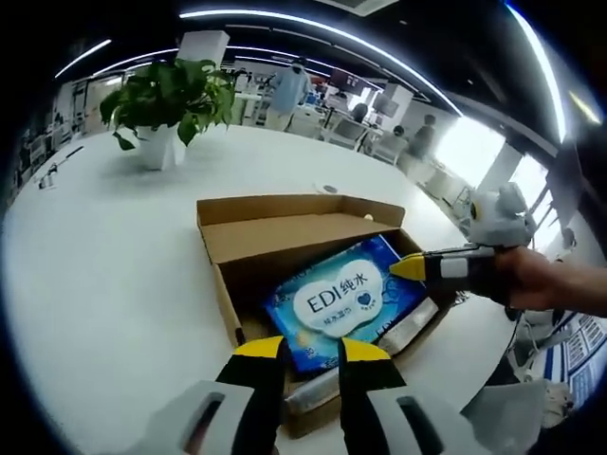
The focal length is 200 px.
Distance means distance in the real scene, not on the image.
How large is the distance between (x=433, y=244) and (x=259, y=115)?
9.228 feet

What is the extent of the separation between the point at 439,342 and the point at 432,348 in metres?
0.028

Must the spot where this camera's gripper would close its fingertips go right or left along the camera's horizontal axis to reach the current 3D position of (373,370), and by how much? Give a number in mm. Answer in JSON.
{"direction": "right", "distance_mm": 29}

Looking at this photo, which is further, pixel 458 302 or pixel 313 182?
pixel 313 182

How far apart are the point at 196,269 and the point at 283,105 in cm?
252.9

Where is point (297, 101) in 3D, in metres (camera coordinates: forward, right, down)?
(2.066, -0.194, -1.846)

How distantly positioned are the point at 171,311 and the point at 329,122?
2.899 metres

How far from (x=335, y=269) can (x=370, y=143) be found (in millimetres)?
3283

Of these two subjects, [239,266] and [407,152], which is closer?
[239,266]

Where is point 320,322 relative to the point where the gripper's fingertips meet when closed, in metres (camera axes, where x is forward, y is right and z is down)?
(0.073, 0.010, 0.029)

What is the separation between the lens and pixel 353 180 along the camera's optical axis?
0.659 m

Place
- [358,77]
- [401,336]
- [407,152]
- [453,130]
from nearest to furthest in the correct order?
[401,336] → [358,77] → [407,152] → [453,130]

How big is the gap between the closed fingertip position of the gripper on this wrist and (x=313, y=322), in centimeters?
7.8

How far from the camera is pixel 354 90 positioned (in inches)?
89.01

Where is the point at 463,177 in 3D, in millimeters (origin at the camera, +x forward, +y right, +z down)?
(3262, 3293, -1498)

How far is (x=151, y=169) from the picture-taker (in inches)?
14.38

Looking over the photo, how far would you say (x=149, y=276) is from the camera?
0.204 meters

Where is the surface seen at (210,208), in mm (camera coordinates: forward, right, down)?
(272, -156, -58)

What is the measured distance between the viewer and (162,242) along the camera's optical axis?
0.818 ft

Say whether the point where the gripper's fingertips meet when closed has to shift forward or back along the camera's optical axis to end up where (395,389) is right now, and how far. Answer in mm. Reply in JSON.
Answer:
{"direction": "back", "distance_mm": 67}

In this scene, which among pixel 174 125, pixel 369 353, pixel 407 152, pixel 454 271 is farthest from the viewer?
pixel 407 152

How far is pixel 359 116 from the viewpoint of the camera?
1938 millimetres

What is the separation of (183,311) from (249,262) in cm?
11.6

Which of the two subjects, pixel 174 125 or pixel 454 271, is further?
pixel 174 125

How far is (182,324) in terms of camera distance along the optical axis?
0.185 m

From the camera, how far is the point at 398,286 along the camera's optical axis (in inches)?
8.73

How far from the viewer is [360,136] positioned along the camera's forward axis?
223.0cm
